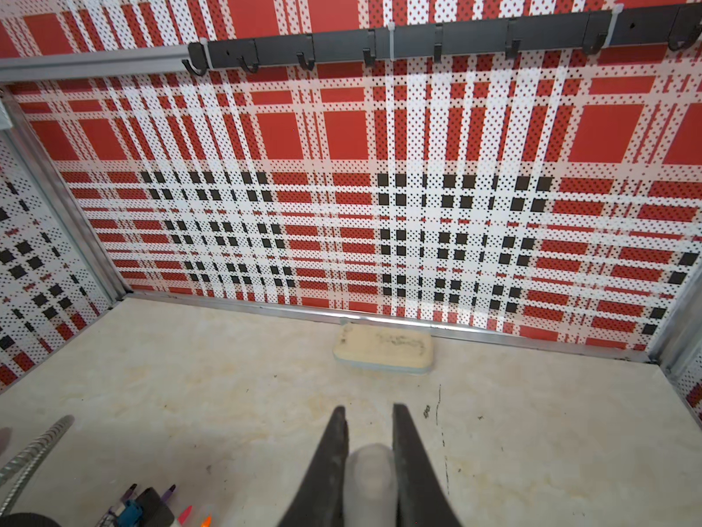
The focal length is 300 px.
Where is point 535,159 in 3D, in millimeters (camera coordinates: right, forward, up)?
(274, 415, 144)

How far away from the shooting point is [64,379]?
0.578m

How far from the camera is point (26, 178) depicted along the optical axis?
62.5 centimetres

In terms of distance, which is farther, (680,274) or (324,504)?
(680,274)

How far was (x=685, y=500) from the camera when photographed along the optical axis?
327 mm

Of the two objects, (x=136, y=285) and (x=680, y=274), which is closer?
(x=680, y=274)

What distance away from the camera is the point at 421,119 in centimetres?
43.0

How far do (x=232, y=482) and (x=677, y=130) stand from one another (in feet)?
2.370

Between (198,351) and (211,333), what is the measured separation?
44 mm

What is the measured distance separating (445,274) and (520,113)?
0.938 feet

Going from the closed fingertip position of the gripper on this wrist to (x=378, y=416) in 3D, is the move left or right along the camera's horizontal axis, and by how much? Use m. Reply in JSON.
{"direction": "right", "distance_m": 0.037}

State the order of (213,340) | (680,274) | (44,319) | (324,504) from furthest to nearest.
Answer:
(44,319), (213,340), (680,274), (324,504)

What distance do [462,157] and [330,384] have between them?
408 mm

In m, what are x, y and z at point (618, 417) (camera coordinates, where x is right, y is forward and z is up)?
(0.398, 0.411, -0.213)

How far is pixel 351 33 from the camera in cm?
36.1

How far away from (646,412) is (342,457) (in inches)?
23.01

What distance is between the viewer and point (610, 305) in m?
0.498

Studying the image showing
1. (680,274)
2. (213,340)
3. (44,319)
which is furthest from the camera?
(44,319)

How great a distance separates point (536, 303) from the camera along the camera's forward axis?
21.41 inches

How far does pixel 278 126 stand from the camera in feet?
1.623

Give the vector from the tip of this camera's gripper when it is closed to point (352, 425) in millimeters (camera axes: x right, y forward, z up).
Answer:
(-2, 351, -177)

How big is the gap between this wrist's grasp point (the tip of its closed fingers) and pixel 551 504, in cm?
40.7

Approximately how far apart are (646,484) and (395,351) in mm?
350

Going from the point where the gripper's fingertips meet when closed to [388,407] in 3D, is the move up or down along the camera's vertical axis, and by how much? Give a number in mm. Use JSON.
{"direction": "down", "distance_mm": 161}

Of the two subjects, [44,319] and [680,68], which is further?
[44,319]

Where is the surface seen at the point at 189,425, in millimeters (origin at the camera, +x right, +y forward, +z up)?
(-248, 479, -233)

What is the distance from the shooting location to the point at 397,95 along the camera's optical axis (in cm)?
42.1
